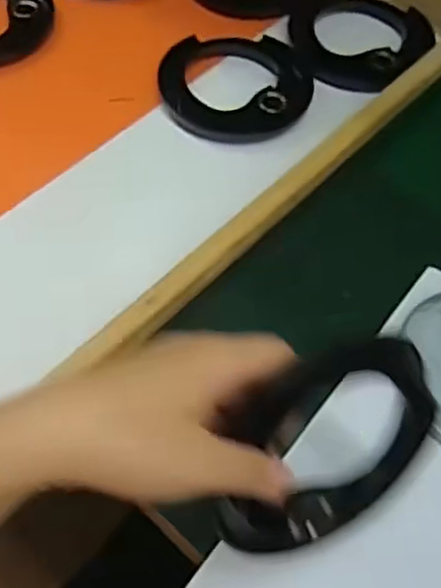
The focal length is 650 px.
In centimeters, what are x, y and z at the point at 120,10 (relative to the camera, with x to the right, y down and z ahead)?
(-9.4, -26.3, 61.9)

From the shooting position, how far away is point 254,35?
61.8 cm

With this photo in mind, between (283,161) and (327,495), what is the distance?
0.28 meters

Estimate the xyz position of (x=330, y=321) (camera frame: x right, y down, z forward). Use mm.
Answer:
(77, 20, 469)

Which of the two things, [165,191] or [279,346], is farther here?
[165,191]

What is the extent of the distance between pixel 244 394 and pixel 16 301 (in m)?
0.26

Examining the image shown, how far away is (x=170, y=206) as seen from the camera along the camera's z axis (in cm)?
49.7

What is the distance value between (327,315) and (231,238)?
0.09 metres

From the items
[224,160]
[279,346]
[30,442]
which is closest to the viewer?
[30,442]

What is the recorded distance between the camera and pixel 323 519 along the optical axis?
1.111 ft

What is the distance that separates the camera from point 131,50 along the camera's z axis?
0.60 meters

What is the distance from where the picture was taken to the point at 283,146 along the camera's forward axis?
1.788ft

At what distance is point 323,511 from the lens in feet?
1.11

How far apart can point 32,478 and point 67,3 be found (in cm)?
51.9

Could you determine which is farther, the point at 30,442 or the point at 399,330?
the point at 399,330

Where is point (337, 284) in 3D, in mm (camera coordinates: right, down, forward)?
(84, -6, 483)

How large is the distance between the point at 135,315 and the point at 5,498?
0.635 ft

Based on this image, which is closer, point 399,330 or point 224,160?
point 399,330

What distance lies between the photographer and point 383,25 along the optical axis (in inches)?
25.00

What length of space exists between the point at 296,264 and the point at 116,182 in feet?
0.49

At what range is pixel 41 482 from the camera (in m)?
0.24

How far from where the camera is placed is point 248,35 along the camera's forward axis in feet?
2.03

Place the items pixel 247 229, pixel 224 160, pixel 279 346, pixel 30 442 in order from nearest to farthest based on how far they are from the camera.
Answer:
pixel 30 442, pixel 279 346, pixel 247 229, pixel 224 160
